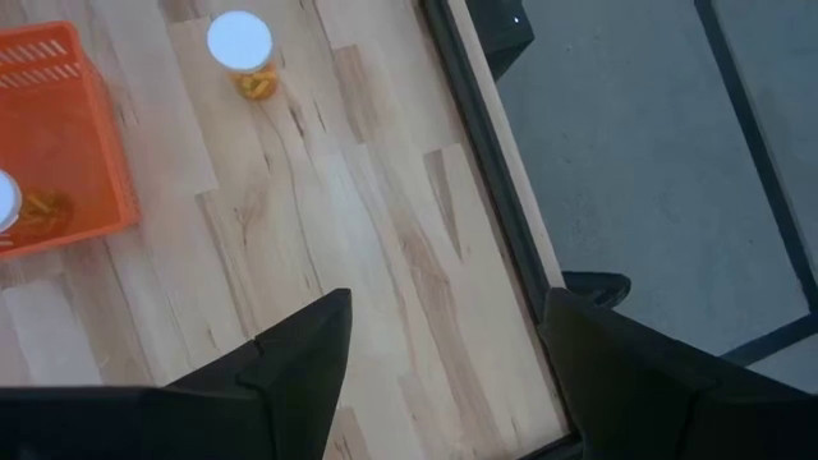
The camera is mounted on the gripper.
Which half, top or bottom, does the basket located at (60, 146) occupy after the frame is given a three-quarter turn anticlockwise?
Top.
If you pull the white cap located at (9, 191) toward the centre of the photo, on which side of it are you, left or right?
Right.
Sweeping sideways from the photo's centre, which direction gets you to the edge without ever passing the white cap located at (9, 191), right or left?
Right.
If the basket located at (60, 146) were pushed a little toward the right edge of the frame, would it get farther from the centre?
No.
